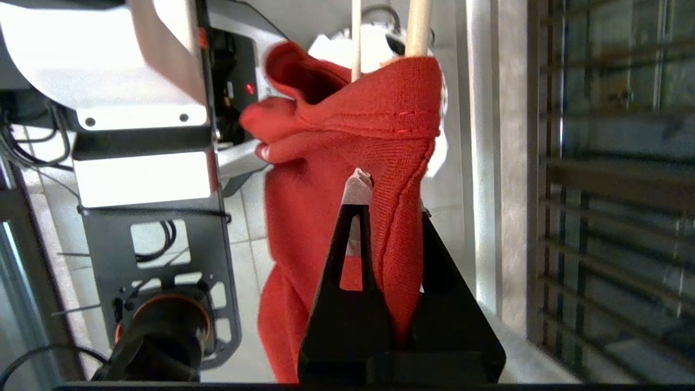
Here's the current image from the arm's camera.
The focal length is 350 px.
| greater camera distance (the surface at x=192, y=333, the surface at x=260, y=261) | surface at x=260, y=261 |
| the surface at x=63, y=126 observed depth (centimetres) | 38 |
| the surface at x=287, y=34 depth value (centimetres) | 115 |
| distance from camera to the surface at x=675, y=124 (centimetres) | 72 |
